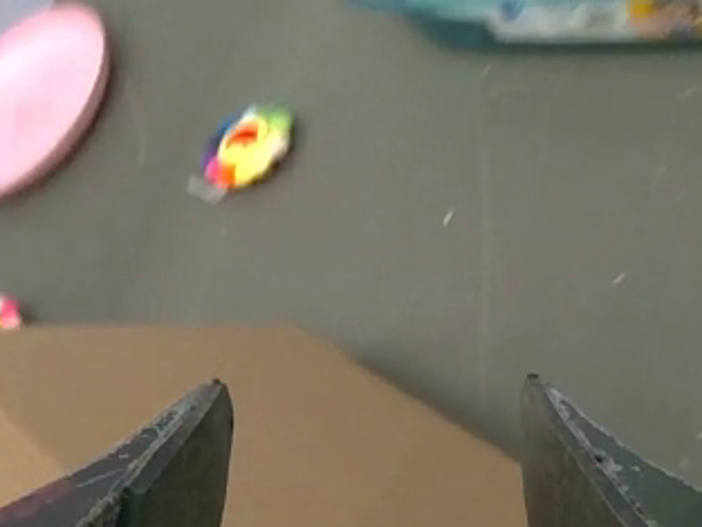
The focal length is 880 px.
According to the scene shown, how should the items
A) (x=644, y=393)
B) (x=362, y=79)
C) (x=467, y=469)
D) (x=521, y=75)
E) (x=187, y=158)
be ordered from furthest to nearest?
(x=187, y=158), (x=362, y=79), (x=521, y=75), (x=644, y=393), (x=467, y=469)

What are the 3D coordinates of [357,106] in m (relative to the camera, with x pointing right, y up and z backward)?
(0.005, 0.106, -0.598)

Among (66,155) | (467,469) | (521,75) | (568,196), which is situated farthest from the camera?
(66,155)

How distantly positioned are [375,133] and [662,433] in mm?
275

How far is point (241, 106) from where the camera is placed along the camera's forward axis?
2.165ft

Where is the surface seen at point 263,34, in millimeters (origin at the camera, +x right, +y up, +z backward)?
(-67, 177, -687)

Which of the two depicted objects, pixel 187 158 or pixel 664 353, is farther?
pixel 187 158

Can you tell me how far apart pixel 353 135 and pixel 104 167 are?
0.763 feet

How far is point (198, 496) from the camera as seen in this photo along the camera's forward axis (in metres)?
0.123

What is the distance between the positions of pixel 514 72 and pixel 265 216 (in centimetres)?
18.7

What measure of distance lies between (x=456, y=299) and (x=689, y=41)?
0.196m

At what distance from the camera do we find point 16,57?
32.44 inches

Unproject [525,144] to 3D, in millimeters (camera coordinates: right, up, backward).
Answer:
(103, 69, -513)

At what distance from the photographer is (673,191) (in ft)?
1.477

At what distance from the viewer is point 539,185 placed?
495 millimetres

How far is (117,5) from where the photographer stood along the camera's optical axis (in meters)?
0.816

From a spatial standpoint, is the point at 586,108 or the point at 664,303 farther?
the point at 586,108

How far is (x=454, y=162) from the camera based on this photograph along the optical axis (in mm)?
533

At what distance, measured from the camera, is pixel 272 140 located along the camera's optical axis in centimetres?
59.9

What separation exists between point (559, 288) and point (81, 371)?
0.249m

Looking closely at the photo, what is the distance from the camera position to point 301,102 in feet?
2.061

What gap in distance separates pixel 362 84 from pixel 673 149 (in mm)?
227

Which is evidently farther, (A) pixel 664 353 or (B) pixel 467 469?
(A) pixel 664 353
